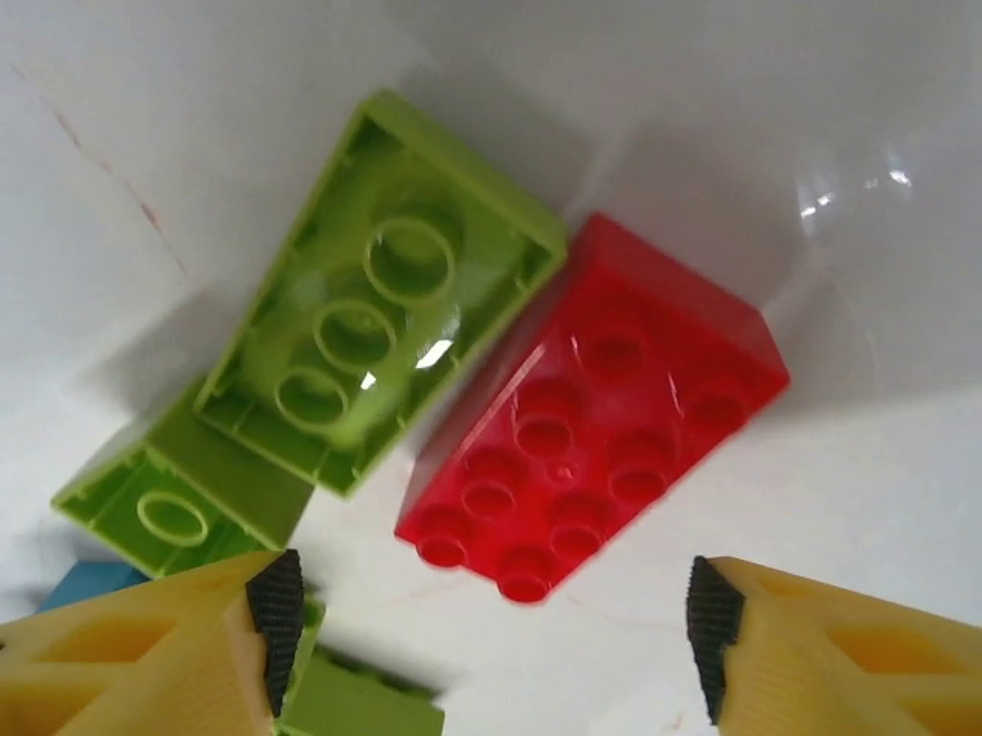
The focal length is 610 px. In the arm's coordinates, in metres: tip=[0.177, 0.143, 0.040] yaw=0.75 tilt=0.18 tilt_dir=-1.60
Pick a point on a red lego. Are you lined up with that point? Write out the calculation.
Red lego: pixel (635, 364)
Where the gripper would land: (504, 531)
Gap right in the picture ≈ 0.018 m
Gap up in the picture ≈ 0.037 m
Picture right, in the arm's axes = (cos(yaw), sin(yaw)) = (cos(0.75), sin(0.75)) = (0.732, 0.682)
Picture up, in the arm's axes = (-sin(yaw), cos(yaw)) = (-0.682, 0.732)
Move = gap right * picture right + gap up * picture up = 0.018 * (0.732, 0.682) + 0.037 * (-0.682, 0.732) = (-0.012, 0.039) m
Target = tip + move = (0.177, 0.143) + (-0.012, 0.039) = (0.165, 0.182) m
Length of the move = sqrt((-0.012)^2 + 0.039^2) = 0.041 m
Lined up (within 0.02 m)? 0.041 >= 0.02, so no
